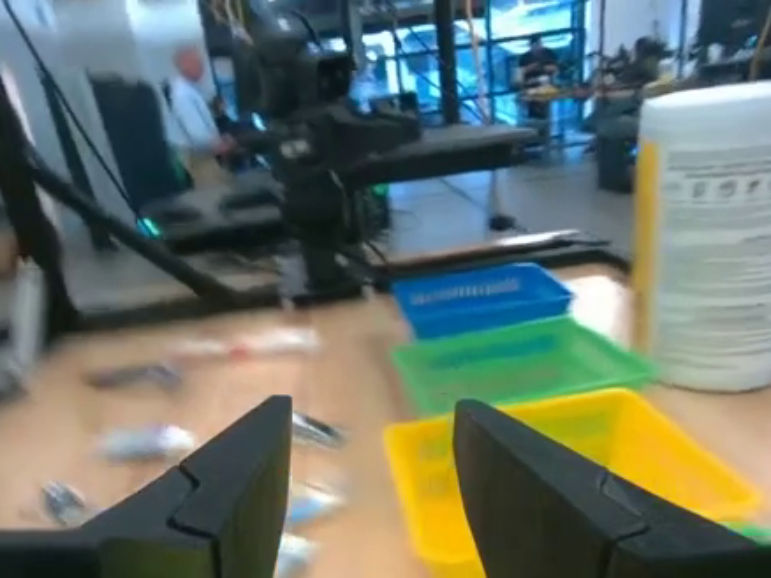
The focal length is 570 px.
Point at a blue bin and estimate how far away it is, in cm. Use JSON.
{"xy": [472, 293], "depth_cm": 60.4}
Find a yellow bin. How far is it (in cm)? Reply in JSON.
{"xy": [606, 423], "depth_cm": 34.2}
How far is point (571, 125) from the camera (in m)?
4.833
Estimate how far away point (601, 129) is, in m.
4.741
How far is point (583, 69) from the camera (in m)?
4.667
